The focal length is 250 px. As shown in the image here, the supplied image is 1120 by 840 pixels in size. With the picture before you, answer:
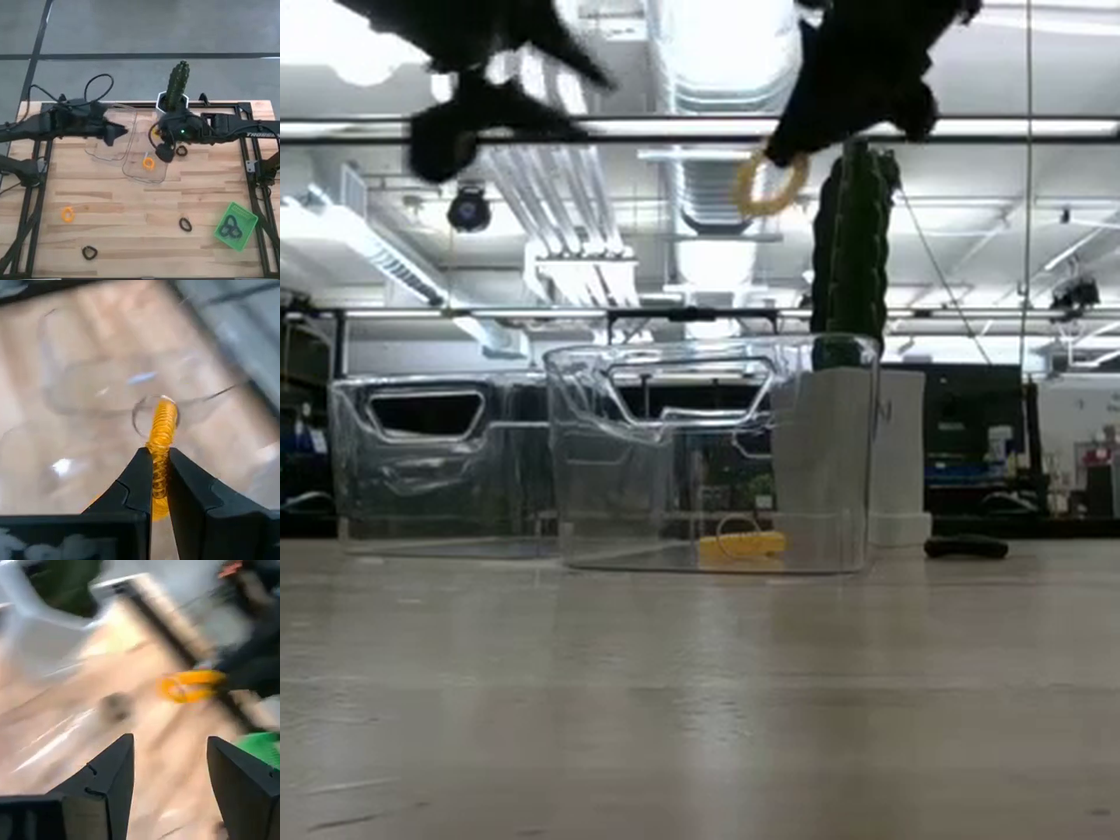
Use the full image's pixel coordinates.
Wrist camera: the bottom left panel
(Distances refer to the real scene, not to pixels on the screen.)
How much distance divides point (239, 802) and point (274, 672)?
147 millimetres

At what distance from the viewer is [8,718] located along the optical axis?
35.2 cm

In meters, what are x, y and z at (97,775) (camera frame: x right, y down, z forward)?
(-0.012, 0.021, 0.069)

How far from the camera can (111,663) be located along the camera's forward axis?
51.1 centimetres

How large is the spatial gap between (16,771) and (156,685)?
1.066ft

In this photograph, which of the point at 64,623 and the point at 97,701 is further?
the point at 97,701

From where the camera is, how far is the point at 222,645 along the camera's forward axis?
2.730 ft

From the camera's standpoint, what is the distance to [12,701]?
0.367 m

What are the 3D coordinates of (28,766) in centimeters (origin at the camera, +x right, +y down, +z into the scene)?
(-14.6, 8.8, 33.6)

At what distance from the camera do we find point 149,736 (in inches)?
18.62

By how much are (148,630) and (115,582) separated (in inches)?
5.80

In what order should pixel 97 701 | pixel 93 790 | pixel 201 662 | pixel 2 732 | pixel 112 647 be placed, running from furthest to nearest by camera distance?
pixel 201 662
pixel 112 647
pixel 97 701
pixel 2 732
pixel 93 790

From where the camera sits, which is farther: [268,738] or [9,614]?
[268,738]

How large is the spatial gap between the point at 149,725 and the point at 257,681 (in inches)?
11.97

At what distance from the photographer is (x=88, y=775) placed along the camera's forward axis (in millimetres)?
69

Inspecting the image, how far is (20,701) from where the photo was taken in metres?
0.373

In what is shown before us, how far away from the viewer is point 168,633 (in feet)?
2.232
